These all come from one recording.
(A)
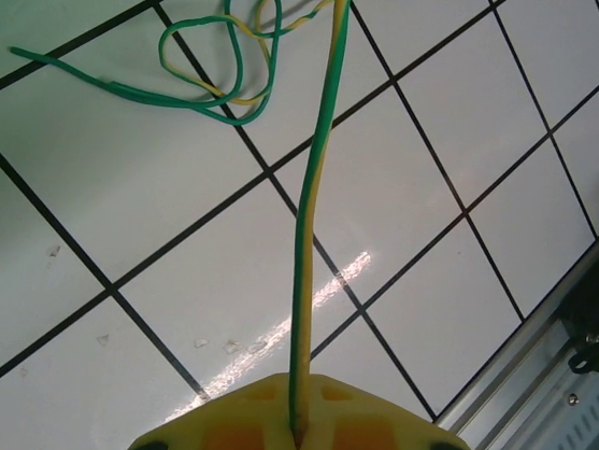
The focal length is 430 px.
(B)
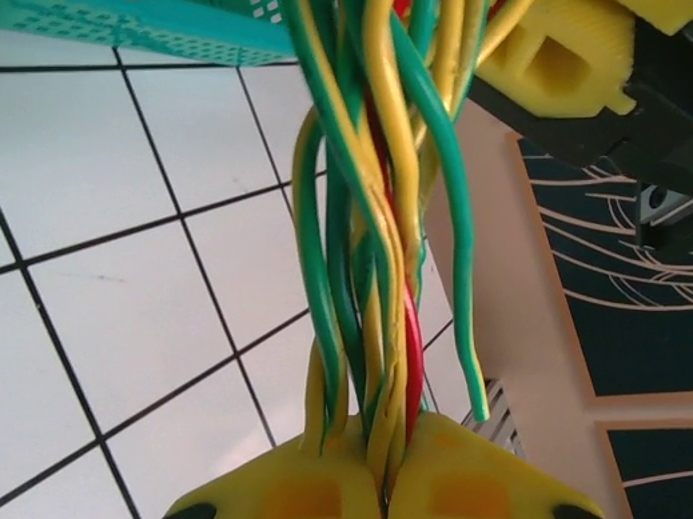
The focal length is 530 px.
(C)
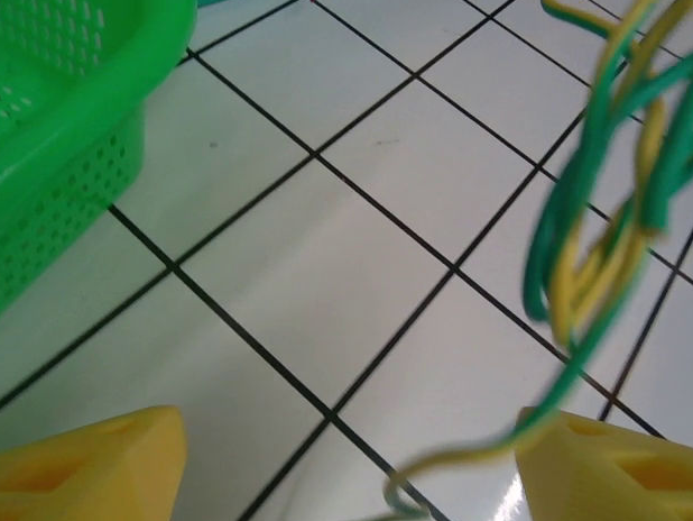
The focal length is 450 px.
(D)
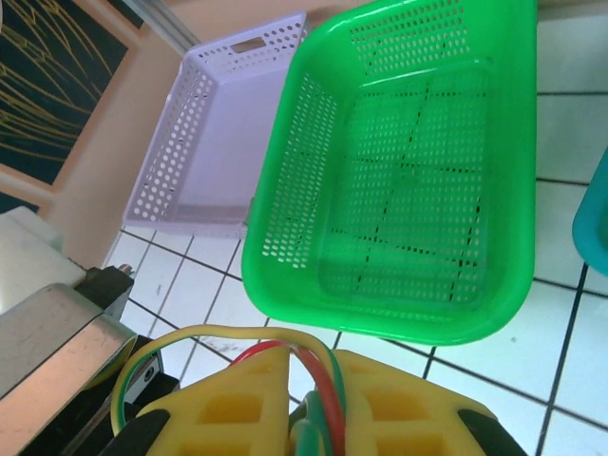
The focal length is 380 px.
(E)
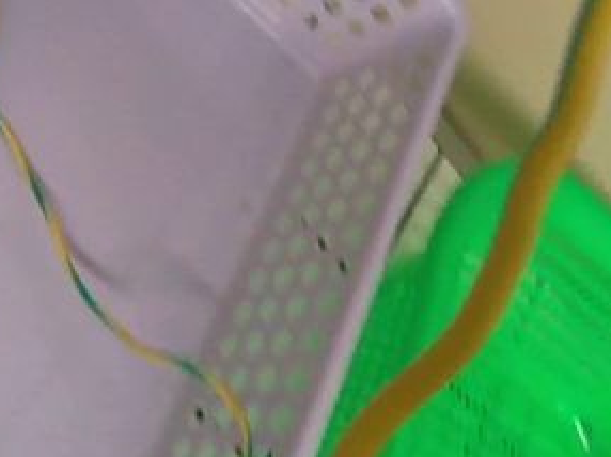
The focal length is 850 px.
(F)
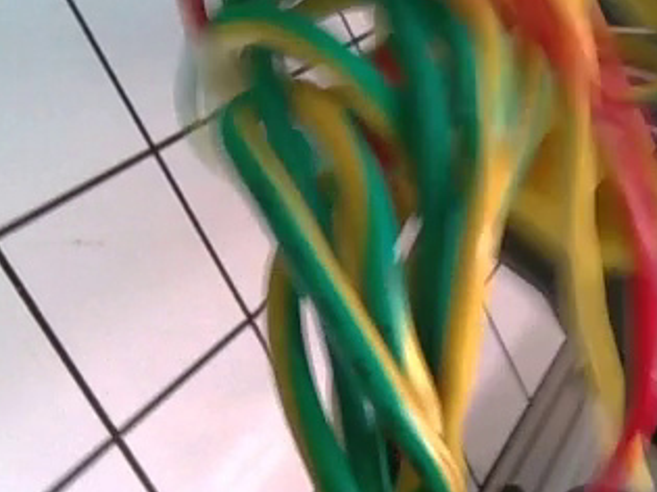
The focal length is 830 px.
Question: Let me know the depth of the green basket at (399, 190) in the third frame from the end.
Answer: The green basket at (399, 190) in the third frame from the end sits 438 mm from the camera.

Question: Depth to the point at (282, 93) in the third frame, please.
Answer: Seen from the camera, the point at (282, 93) in the third frame lies at a depth of 267 mm.

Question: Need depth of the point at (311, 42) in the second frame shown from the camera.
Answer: The point at (311, 42) in the second frame shown sits 61 mm from the camera.

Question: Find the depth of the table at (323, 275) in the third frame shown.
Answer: Relative to the camera, the table at (323, 275) in the third frame shown sits at a depth of 219 mm.

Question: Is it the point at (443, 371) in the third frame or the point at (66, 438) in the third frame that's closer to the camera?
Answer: Looking at the point at (443, 371) in the third frame and the point at (66, 438) in the third frame, the camera sits closer to the point at (66, 438) in the third frame.

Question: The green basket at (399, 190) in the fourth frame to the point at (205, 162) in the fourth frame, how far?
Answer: Straight-line distance, the green basket at (399, 190) in the fourth frame to the point at (205, 162) in the fourth frame: 358 mm.

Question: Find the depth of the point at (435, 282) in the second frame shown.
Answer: The point at (435, 282) in the second frame shown sits 587 mm from the camera.

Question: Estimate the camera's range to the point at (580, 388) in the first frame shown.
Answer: The camera is separated from the point at (580, 388) in the first frame shown by 338 mm.

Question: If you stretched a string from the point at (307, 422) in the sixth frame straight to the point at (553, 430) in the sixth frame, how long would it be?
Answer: Between the point at (307, 422) in the sixth frame and the point at (553, 430) in the sixth frame, the distance is 609 mm.

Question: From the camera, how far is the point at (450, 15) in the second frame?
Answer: The z-distance from the camera to the point at (450, 15) in the second frame is 66 mm.

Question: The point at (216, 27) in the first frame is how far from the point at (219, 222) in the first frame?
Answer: The distance of the point at (219, 222) in the first frame from the point at (216, 27) in the first frame is about 100 mm.

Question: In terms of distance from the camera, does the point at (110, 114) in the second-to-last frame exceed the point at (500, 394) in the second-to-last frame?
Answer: no

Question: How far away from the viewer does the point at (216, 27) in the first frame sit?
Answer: The distance between the lens and the point at (216, 27) in the first frame is 220 mm.

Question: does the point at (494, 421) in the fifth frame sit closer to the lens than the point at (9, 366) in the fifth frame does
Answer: no

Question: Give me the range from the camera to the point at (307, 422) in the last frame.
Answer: The point at (307, 422) in the last frame has a depth from the camera of 71 mm.

